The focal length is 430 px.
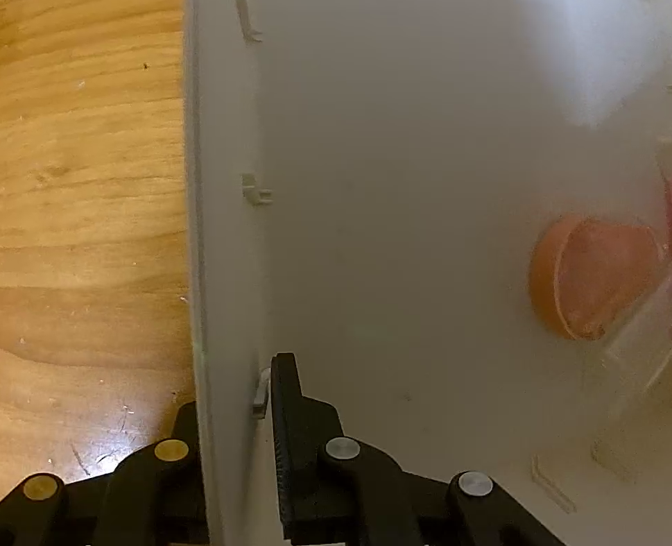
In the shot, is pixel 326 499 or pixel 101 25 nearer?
pixel 326 499

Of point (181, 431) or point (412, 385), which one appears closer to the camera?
point (181, 431)

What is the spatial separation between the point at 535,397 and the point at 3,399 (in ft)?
0.71

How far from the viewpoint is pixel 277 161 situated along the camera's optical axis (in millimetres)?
137

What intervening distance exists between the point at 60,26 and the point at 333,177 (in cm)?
12.7

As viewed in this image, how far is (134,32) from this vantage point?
0.13 m

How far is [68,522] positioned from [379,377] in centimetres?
11.1

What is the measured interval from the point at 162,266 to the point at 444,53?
5.14 inches

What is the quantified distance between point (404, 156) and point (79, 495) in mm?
136

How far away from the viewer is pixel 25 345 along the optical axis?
129 millimetres

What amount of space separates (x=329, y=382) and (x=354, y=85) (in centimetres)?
10.3

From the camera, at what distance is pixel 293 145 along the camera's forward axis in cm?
13.7

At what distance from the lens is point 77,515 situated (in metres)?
0.06

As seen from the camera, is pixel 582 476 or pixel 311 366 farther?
pixel 582 476

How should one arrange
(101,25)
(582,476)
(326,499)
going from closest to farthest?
(326,499), (101,25), (582,476)

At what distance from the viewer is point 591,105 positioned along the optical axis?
0.15 m

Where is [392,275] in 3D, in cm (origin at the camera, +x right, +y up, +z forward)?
(2.0, -0.1, 14.5)

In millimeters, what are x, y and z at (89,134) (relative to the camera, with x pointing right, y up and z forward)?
(-87, 50, 129)

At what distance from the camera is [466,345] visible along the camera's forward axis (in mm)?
151

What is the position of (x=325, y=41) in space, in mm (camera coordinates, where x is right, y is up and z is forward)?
(-1, 82, 137)

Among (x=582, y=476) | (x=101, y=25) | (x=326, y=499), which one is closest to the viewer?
(x=326, y=499)

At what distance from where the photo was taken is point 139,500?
59 millimetres

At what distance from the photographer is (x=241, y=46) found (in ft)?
0.41
